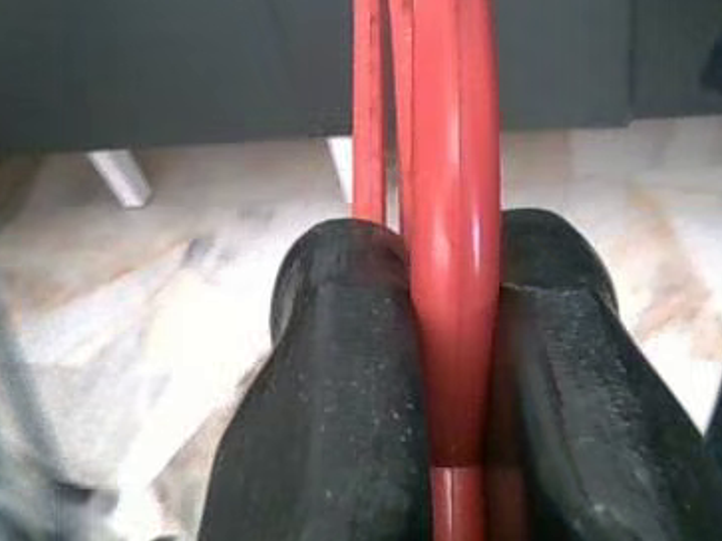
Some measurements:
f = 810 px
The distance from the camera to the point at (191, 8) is 83.5 centimeters.
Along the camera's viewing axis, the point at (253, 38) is 85.1 centimeters out.
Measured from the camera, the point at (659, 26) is 74.3 centimeters away.
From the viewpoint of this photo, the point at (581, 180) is 106.1 centimeters away.
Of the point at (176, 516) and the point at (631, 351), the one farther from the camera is the point at (176, 516).
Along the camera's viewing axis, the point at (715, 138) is 104.9 centimeters out.
